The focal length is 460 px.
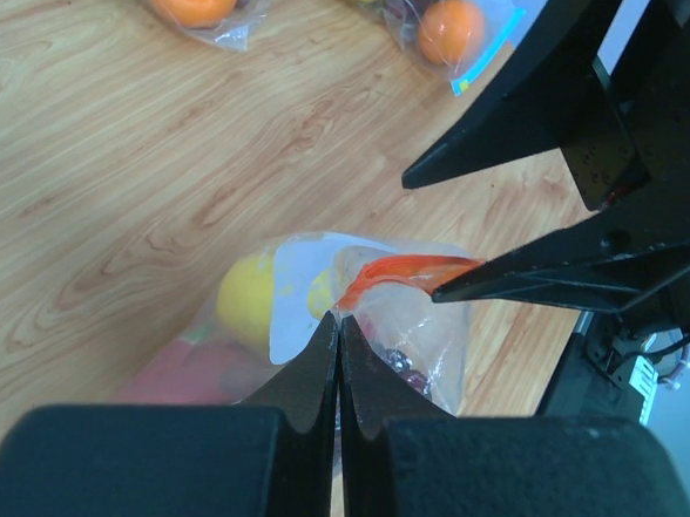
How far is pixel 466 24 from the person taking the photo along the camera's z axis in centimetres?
51.5

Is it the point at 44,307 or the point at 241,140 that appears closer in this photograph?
the point at 44,307

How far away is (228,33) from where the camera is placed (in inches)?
17.15

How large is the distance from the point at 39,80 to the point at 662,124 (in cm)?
42.1

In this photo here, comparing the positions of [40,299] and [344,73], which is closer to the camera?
[40,299]

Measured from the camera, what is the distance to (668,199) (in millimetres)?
128

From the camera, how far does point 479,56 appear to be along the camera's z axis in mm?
575

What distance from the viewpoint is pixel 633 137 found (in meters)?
0.164

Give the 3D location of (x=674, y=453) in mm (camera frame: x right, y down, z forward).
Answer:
(384, 227, 527)

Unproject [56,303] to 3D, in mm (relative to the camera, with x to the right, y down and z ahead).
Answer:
(-202, 31, 316)

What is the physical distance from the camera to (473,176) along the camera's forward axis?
0.544 m

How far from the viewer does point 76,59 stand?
15.06 inches

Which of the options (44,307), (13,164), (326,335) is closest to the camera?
(326,335)

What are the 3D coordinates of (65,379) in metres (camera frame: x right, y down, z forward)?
(-0.189, 0.081, 0.303)

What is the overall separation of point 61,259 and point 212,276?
10.8 centimetres

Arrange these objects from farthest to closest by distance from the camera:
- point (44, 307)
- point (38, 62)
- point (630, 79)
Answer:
1. point (38, 62)
2. point (44, 307)
3. point (630, 79)

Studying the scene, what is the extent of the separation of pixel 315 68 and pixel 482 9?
231 millimetres

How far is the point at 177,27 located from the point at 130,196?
0.558ft

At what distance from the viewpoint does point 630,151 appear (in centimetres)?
16.8

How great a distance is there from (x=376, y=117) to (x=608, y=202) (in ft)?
1.148

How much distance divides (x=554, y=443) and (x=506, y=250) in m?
0.522

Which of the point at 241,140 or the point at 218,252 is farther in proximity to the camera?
the point at 241,140

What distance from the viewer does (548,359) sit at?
498 mm
